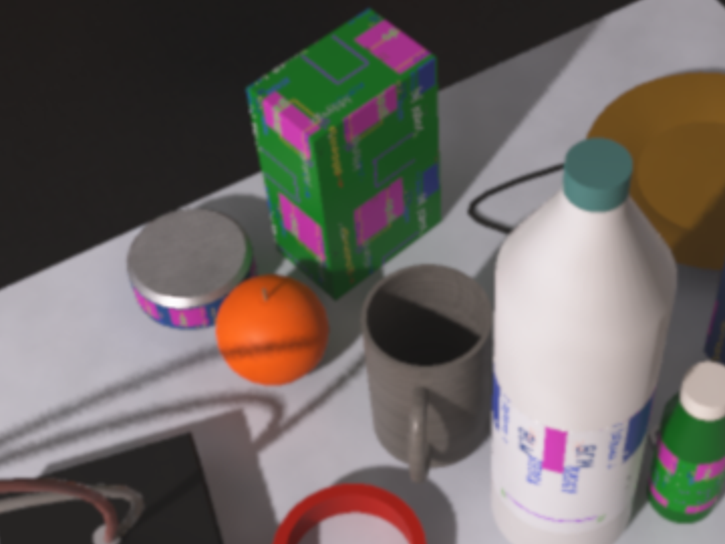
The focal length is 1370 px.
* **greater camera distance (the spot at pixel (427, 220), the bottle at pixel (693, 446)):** The spot at pixel (427, 220).
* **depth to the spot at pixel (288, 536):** 82 centimetres.
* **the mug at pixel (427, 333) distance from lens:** 88 centimetres.
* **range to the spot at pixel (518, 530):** 81 centimetres.
